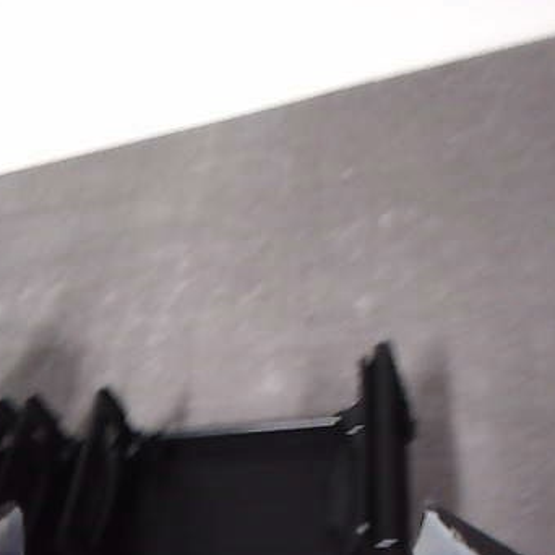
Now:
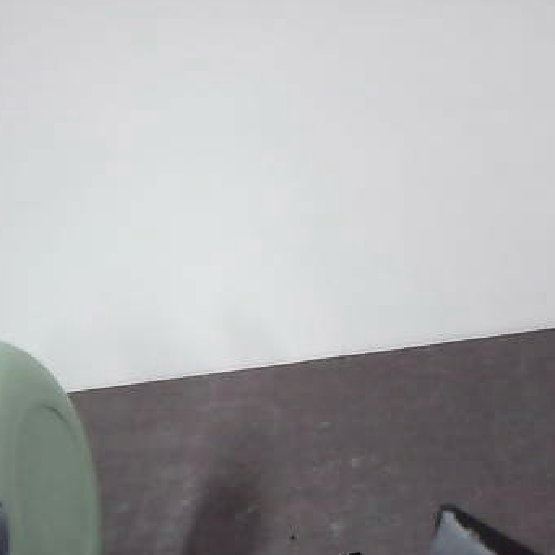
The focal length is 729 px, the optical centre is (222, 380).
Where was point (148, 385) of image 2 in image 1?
[132, 146]
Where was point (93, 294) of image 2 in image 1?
[44, 29]
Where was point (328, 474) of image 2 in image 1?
[353, 238]
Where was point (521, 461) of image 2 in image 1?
out of view
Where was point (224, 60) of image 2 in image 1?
out of view
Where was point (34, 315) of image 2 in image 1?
out of view
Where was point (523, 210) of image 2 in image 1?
out of view
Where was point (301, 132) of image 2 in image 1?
out of view
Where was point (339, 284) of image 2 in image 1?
out of view
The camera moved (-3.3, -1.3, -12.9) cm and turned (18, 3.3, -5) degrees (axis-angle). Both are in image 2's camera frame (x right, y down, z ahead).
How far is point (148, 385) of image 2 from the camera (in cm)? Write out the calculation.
Match in image 1: (132, 146)
Lens distortion: small
Corrected for the turn = (132, 146) rotated by (-18, -3.3, 5) degrees = (104, 373)
Parallax in x = 104 - 148 = -44 px
Pixels from centre = 104 - 222 = -118 px
Depth = (focal length · move right - pixels from centre · move ahead) / parallax = (729 · (-3.3) - (-118) · (-12.9)) / (-44) = (-2405.7 - 1522.2) / (-44) = -3927.9 / (-44) = 89.3 cm
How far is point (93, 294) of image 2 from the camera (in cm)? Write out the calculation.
Match in image 1: (44, 29)
Lens distortion: small
Corrected for the turn = (44, 29) rotated by (-18, -3.3, 5) degrees = (37, 264)
Parallax in x = 37 - 93 = -56 px
Pixels from centre = 37 - 222 = -185 px
Depth = (focal length · move right - pixels from centre · move ahead) / parallax = (729 · (-3.3) - (-185) · (-12.9)) / (-56) = (-2405.7 - 2386.5) / (-56) = -4792.2 / (-56) = 85.6 cm
